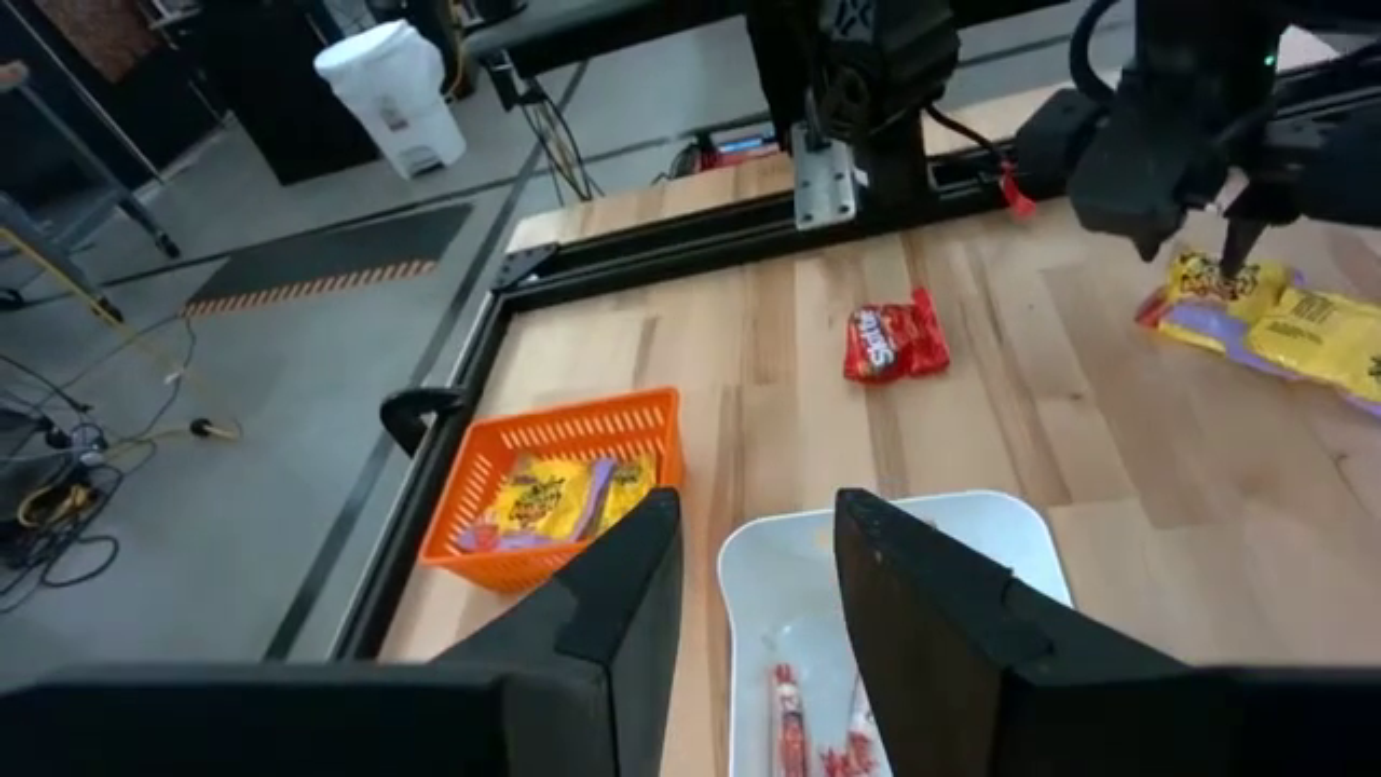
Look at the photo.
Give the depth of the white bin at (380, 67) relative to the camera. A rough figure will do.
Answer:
About 3123 mm.
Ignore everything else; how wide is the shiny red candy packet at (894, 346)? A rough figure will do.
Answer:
The shiny red candy packet at (894, 346): about 66 mm.
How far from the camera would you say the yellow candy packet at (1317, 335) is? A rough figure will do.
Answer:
Approximately 373 mm.
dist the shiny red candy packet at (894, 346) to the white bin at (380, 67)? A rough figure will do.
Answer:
My estimate is 3402 mm.
